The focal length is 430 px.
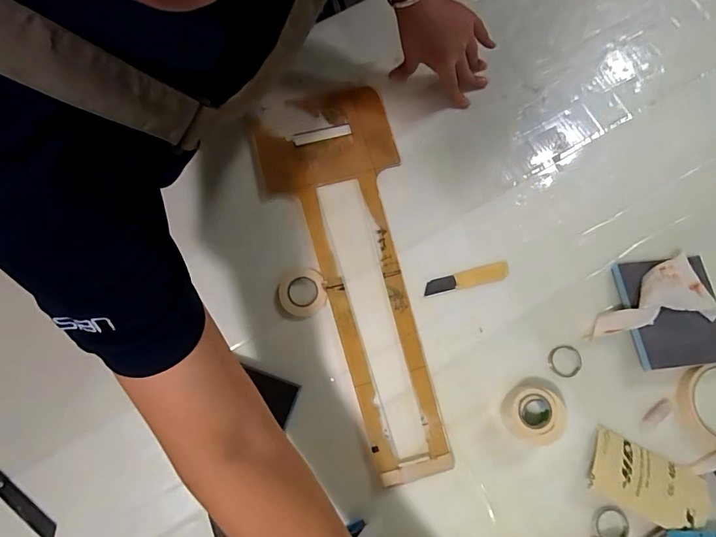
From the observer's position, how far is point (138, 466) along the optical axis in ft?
1.50

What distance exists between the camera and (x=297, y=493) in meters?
0.31

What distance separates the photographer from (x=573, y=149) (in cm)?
54.2

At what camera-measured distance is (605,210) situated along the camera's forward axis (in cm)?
52.6

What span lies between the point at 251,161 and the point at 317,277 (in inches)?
6.66

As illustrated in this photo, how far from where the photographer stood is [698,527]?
43.2 cm

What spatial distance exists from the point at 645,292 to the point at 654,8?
40.8 centimetres

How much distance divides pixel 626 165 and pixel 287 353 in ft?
1.57

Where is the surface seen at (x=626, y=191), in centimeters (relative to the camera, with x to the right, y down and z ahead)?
(33.6, -9.6, 53.7)

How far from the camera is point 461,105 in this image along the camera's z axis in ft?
1.79

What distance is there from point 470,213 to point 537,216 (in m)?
0.08

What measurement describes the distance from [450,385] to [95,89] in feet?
1.34

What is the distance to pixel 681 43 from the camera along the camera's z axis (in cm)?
58.1

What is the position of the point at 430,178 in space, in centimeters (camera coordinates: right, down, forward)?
(8.9, -11.1, 52.4)

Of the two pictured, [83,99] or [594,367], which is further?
[594,367]

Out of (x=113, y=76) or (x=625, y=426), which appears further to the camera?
(x=625, y=426)

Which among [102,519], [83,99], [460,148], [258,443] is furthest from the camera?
[460,148]

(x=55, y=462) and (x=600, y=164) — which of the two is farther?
(x=600, y=164)

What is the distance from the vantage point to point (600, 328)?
473 mm

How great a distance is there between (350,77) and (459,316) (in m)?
0.33

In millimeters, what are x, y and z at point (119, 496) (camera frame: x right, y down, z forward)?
(-249, 238, 449)

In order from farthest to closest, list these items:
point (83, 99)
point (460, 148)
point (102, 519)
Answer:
point (460, 148), point (102, 519), point (83, 99)

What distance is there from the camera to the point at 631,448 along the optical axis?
455 millimetres
